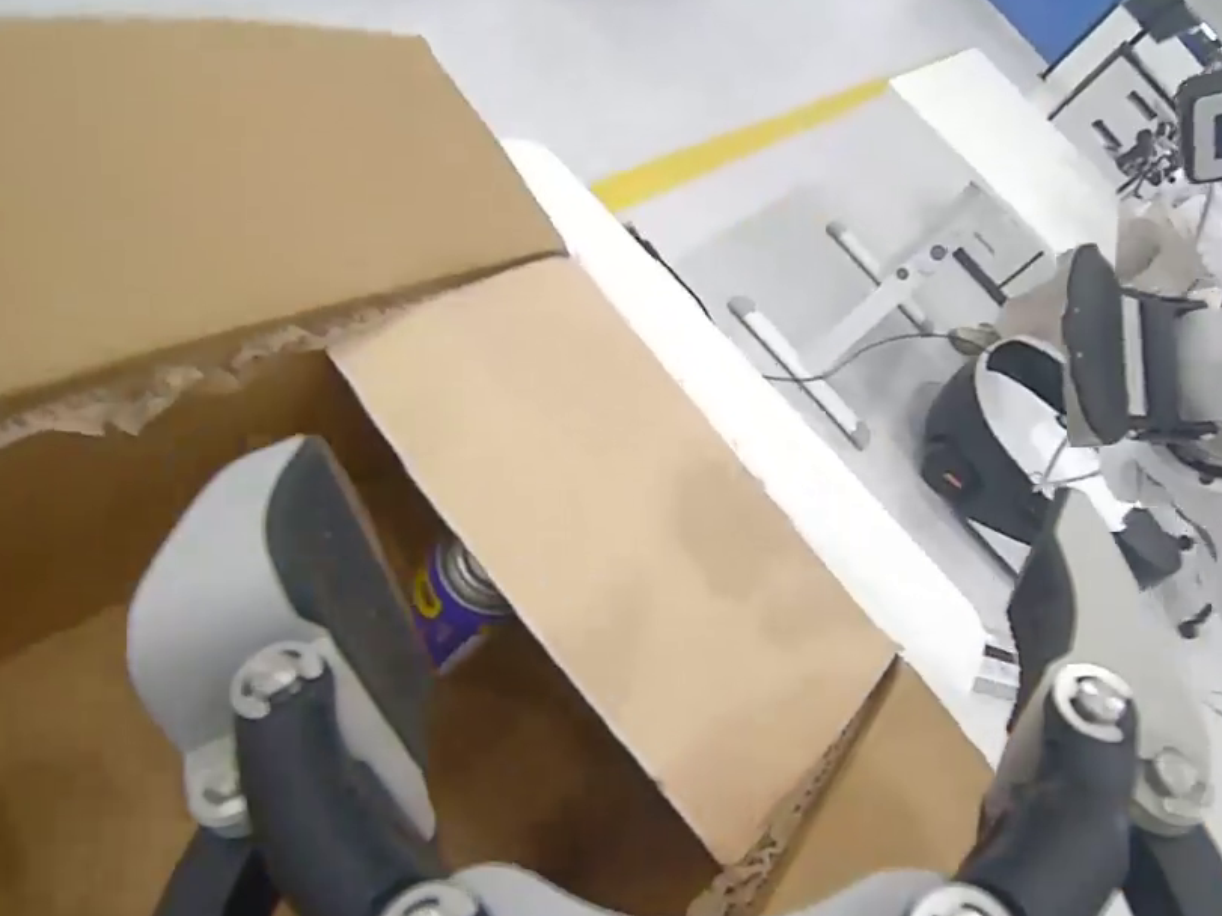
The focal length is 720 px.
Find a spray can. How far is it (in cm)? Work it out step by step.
Pixel: (457, 606)
Edges: (419, 568), (478, 644)
Size in pixels = sqrt((478 - 419)^2 + (644 - 568)^2) = 96 px
Real size: about 4.0 cm
Distance from the camera = focal length * real size / size in pixels = 720 * 4.0 / 96 = 30.0 cm
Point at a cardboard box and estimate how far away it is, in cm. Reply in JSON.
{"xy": [27, 274], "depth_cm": 18.6}
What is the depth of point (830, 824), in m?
0.24
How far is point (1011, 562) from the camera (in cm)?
188.3
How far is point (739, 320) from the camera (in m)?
1.82
